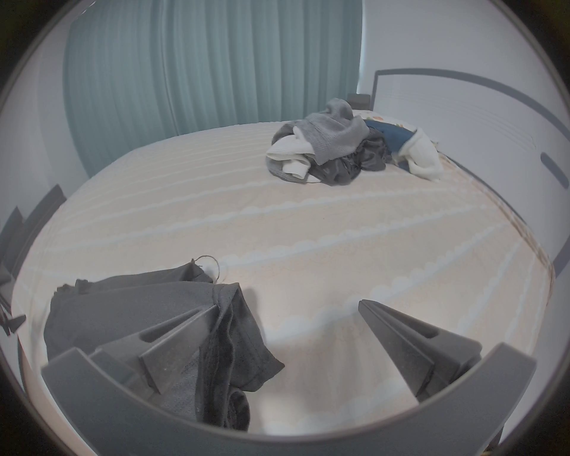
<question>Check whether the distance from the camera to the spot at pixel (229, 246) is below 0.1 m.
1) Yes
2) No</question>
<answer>2) No</answer>
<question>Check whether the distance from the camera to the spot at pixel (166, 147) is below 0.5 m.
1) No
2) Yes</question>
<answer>1) No</answer>
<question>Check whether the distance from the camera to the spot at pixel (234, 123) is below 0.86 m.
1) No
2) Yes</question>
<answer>1) No</answer>
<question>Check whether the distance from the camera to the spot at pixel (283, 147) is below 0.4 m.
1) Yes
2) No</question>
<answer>1) Yes</answer>
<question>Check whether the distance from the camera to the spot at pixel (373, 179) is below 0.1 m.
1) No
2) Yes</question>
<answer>1) No</answer>
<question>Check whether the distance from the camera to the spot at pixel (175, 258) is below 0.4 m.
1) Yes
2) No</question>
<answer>1) Yes</answer>
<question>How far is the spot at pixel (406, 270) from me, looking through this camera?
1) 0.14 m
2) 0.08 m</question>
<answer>1) 0.14 m</answer>
